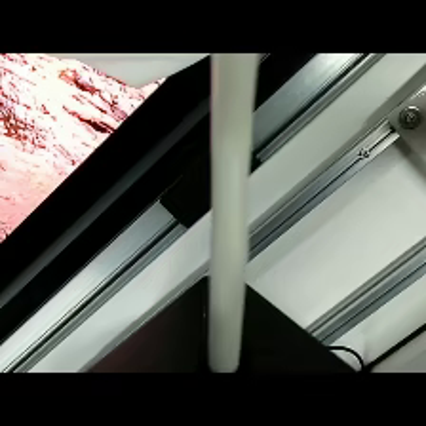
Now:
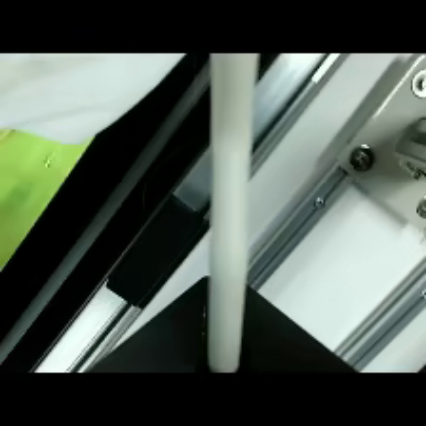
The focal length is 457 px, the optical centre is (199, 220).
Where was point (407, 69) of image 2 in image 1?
out of view
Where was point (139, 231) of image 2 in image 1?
[196, 158]
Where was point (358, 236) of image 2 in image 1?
[392, 191]
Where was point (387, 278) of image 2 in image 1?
[412, 234]
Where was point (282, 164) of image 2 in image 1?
[334, 114]
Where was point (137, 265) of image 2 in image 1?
[190, 188]
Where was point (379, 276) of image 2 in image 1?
[405, 232]
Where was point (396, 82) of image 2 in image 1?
out of view
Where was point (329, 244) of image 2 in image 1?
[365, 194]
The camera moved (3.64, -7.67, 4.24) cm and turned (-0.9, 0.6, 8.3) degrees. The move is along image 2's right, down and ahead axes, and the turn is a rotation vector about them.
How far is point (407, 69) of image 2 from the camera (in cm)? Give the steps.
Same point in image 1: out of view, so can't triangulate
Estimated depth ≈ 36.1 cm
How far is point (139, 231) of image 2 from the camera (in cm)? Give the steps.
Same point in image 1: (196, 158)
Lens distortion: small
Without the rotation = (196, 158) rotated by (0.9, -0.6, -8.3) degrees = (182, 152)
Shift in y = 152 - 231 = -79 px
Pixels from centre = 152 - 220 = -68 px
Depth = (focal length · move down - pixels from centre · move ahead) / shift = (457 · (-7.67) - (-68) · 4.24) / (-79) = (-3505.19 - (-288.32)) / (-79) = -3216.87 / (-79) = 40.7 cm
